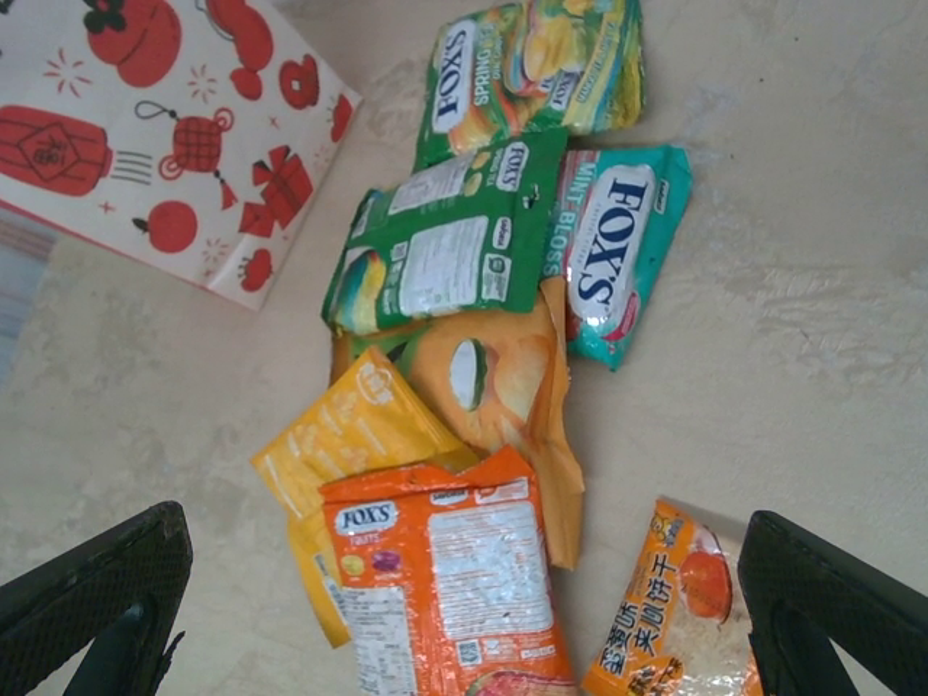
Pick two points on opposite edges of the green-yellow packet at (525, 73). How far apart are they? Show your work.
Physical size: about 15.4 cm
Endpoints: (426, 94), (642, 50)
Size in the image = sqrt((642 - 426)^2 + (94 - 50)^2) = 220 px
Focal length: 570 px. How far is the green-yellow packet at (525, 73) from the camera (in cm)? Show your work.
Depth = focal length * physical size / size in the image = 570 * 15.4 / 220 = 39.9 cm
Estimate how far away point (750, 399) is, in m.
0.289
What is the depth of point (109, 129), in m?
0.360
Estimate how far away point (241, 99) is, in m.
0.412
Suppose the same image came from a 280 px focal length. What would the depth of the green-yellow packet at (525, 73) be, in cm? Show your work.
Depth = focal length * physical size / size in the image = 280 * 15.4 / 220 = 19.6 cm
